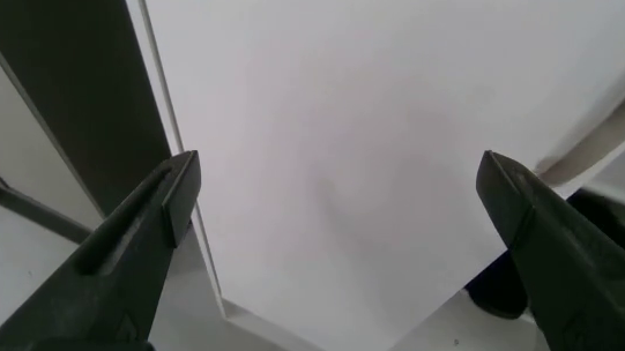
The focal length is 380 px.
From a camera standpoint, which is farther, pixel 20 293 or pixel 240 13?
pixel 20 293

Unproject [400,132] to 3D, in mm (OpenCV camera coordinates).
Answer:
(67, -33, 289)

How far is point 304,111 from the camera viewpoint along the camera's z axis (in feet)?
1.012

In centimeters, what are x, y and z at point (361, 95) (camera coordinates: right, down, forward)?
(3.6, -5.9, 27.8)

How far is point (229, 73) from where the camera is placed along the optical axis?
0.310m

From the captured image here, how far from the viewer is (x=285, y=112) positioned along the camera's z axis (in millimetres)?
317

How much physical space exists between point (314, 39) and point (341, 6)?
31 millimetres

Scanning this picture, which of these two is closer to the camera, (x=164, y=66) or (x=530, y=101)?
(x=530, y=101)

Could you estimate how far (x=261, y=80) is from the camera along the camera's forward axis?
303mm

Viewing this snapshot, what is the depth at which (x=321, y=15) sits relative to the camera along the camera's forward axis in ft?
0.812

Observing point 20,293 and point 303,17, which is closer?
point 303,17

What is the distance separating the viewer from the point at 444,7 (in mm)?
217

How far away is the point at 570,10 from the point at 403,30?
0.087 metres

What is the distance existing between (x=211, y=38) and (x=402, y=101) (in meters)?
0.152

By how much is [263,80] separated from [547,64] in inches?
7.66

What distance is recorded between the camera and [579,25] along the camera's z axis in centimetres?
19.8

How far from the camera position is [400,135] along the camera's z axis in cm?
29.0

